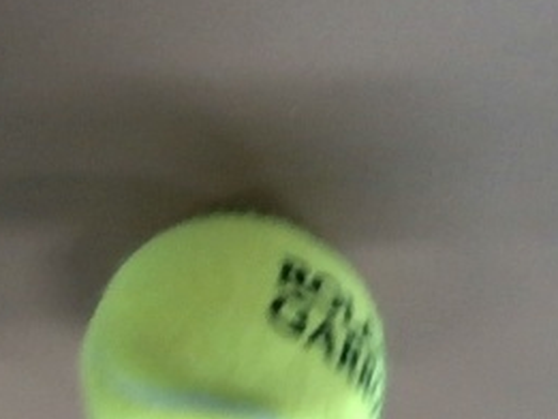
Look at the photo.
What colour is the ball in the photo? The ball is bright yellow-green.
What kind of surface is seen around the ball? A plain greyish-brown surface
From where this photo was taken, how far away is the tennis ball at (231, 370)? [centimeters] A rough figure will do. 16 cm
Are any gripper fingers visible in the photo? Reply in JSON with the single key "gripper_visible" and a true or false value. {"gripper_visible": false}
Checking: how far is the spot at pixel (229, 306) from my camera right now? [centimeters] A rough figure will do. 17 cm
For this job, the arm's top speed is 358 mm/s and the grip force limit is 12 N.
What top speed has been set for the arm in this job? The arm's top speed is set to 358 mm/s.
